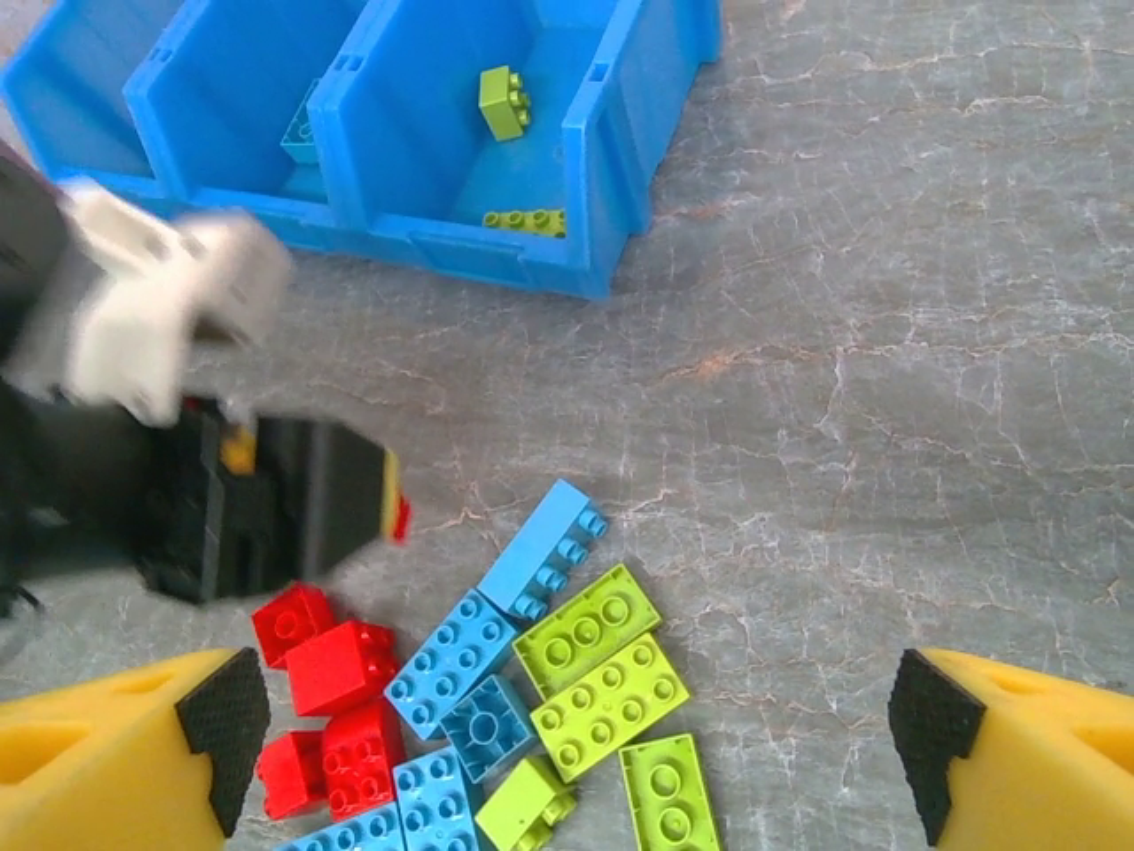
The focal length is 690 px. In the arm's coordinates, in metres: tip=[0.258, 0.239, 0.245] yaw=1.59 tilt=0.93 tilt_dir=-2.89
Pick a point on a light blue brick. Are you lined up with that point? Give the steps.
Light blue brick: pixel (553, 539)
Where the gripper would land, going straight down: (740, 722)
Error right in the image ≈ -0.074 m
Error up in the image ≈ 0.077 m
Image right, in the arm's axes = (cos(yaw), sin(yaw)) = (cos(1.59), sin(1.59)) = (-0.019, 1.000)
Image up, in the arm's axes = (-sin(yaw), cos(yaw)) = (-1.000, -0.019)
Move = error right * image right + error up * image up = -0.074 * (-0.019, 1.000) + 0.077 * (-1.000, -0.019) = (-0.076, -0.075) m
Goal = tip + move = (0.258, 0.239) + (-0.076, -0.075) = (0.182, 0.164) m
Length of the move = sqrt((-0.076)^2 + (-0.075)^2) = 0.107 m
Lined up (within 0.02 m)? 0.107 >= 0.02, so no
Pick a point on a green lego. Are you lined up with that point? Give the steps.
Green lego: pixel (670, 811)
Where the gripper would land, going straight down: (740, 722)
Error right in the image ≈ -0.031 m
Error up in the image ≈ -0.033 m
Image right, in the arm's axes = (cos(yaw), sin(yaw)) = (cos(1.59), sin(1.59)) = (-0.019, 1.000)
Image up, in the arm's axes = (-sin(yaw), cos(yaw)) = (-1.000, -0.019)
Move = error right * image right + error up * image up = -0.031 * (-0.019, 1.000) + (-0.033) * (-1.000, -0.019) = (0.034, -0.030) m
Goal = tip + move = (0.258, 0.239) + (0.034, -0.030) = (0.292, 0.209) m
Length of the move = sqrt(0.034^2 + (-0.030)^2) = 0.045 m
Lined up (within 0.02 m)? 0.045 >= 0.02, so no
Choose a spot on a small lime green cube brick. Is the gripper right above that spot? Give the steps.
Small lime green cube brick: pixel (505, 105)
Where the gripper would land, going straight down: (740, 722)
Error right in the image ≈ -0.105 m
Error up in the image ≈ 0.359 m
Image right, in the arm's axes = (cos(yaw), sin(yaw)) = (cos(1.59), sin(1.59)) = (-0.019, 1.000)
Image up, in the arm's axes = (-sin(yaw), cos(yaw)) = (-1.000, -0.019)
Move = error right * image right + error up * image up = -0.105 * (-0.019, 1.000) + 0.359 * (-1.000, -0.019) = (-0.357, -0.112) m
Goal = tip + move = (0.258, 0.239) + (-0.357, -0.112) = (-0.099, 0.127) m
Length of the move = sqrt((-0.357)^2 + (-0.112)^2) = 0.374 m
Lined up (within 0.02 m)? 0.374 >= 0.02, so no
